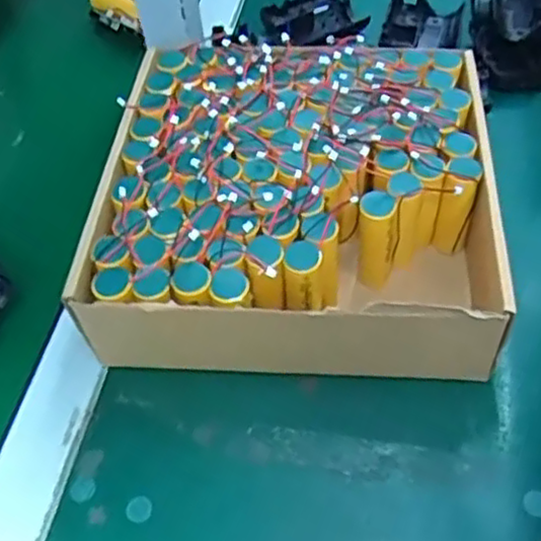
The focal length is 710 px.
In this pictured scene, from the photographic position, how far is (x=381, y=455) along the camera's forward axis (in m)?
0.402

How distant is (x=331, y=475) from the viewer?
39.8 cm

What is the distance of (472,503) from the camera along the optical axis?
38.5 cm

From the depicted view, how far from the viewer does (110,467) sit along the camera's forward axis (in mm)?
411

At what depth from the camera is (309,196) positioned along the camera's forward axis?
1.377ft

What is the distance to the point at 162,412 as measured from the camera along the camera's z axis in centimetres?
42.6

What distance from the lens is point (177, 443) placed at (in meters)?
0.417

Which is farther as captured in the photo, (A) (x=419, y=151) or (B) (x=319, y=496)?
(A) (x=419, y=151)

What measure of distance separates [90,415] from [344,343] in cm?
15.6

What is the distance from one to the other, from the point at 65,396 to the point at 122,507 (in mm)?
77

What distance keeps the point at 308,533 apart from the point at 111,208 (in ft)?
0.707

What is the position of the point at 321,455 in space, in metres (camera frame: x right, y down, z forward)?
(0.029, 0.103, 0.406)

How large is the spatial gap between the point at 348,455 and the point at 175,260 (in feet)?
0.478

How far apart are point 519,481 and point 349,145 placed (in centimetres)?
21.7

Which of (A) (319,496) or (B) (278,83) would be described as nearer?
(A) (319,496)

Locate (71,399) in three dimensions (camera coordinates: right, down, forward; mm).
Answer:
(-118, 76, 434)

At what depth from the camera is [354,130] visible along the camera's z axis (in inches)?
17.51

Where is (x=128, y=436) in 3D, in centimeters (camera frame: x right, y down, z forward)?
(-8.2, 9.5, 42.0)

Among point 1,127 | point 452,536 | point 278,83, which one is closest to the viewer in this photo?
point 452,536

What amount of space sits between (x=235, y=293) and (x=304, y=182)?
0.086 metres

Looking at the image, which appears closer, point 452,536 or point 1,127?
point 452,536

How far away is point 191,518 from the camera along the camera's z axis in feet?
1.287

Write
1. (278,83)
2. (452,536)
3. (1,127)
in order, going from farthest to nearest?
(1,127) → (278,83) → (452,536)
